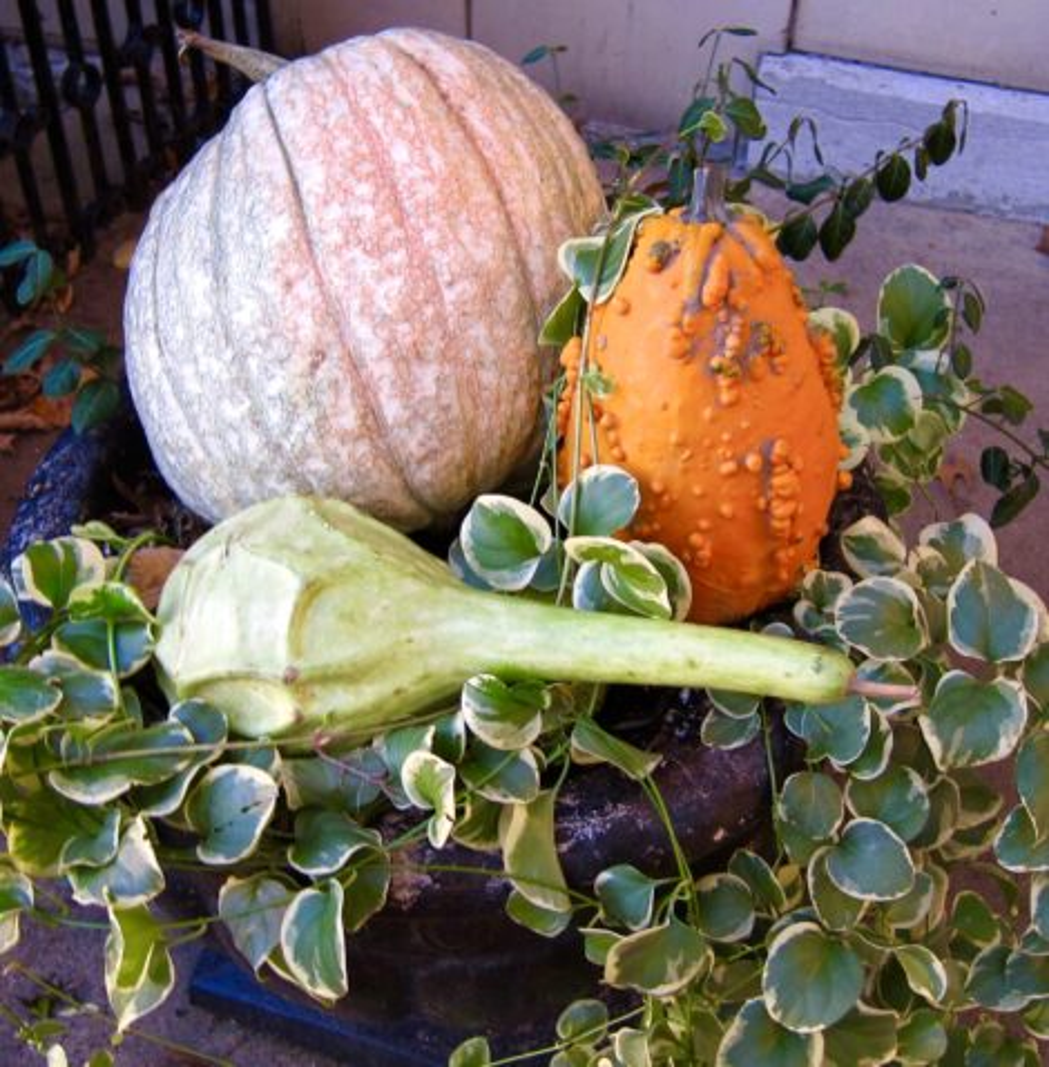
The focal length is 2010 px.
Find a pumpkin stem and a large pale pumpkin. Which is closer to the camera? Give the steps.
Pumpkin stem: pixel (233, 54), depth ≈ 111.4 cm
Large pale pumpkin: pixel (358, 284), depth ≈ 100.2 cm
Depths: 100.2 < 111.4
Closer: large pale pumpkin
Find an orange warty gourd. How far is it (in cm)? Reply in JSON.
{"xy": [715, 409], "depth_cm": 94.1}
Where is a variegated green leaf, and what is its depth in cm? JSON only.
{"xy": [315, 940], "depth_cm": 88.2}
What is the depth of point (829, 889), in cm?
93.6
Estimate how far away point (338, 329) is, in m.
1.01
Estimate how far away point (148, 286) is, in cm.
106.7
